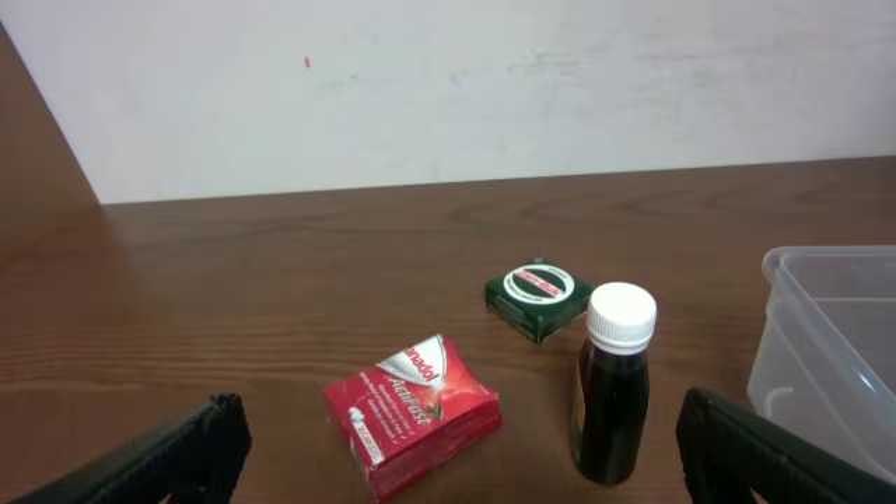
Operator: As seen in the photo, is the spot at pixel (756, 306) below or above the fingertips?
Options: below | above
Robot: above
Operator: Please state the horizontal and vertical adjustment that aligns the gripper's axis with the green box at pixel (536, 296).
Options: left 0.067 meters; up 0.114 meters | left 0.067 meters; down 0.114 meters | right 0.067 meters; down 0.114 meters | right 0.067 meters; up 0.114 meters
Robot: right 0.067 meters; down 0.114 meters
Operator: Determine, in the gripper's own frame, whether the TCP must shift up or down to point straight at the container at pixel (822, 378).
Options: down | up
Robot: down
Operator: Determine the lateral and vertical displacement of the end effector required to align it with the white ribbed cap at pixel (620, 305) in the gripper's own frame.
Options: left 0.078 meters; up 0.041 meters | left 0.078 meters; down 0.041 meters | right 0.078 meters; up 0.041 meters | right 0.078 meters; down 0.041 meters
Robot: right 0.078 meters; down 0.041 meters
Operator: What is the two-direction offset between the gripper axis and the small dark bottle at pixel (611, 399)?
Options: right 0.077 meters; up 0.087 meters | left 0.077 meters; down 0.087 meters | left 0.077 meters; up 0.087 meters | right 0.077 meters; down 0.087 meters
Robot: right 0.077 meters; down 0.087 meters
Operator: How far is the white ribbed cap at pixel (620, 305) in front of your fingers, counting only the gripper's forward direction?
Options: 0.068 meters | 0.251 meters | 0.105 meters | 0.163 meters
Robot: 0.105 meters
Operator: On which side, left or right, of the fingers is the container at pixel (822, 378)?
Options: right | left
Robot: right
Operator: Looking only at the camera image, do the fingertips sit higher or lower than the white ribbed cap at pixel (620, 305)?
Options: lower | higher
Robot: lower
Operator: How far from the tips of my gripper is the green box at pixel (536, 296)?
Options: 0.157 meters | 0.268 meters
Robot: 0.268 meters
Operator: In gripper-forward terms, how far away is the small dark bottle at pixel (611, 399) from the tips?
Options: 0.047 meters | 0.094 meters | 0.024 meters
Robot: 0.094 meters
